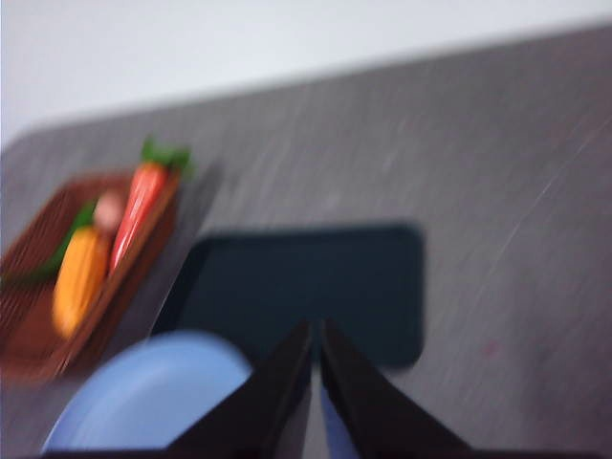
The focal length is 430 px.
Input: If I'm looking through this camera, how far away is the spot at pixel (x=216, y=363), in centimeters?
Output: I'd say 38.3 centimeters.
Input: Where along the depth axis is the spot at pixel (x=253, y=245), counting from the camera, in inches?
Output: Maybe 19.1 inches.
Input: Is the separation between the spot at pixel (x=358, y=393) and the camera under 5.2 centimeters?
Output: no
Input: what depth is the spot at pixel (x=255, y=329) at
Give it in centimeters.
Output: I'd estimate 40.7 centimeters.
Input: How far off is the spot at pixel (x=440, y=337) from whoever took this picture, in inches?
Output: Its depth is about 13.9 inches.
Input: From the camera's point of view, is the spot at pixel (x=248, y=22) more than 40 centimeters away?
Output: yes
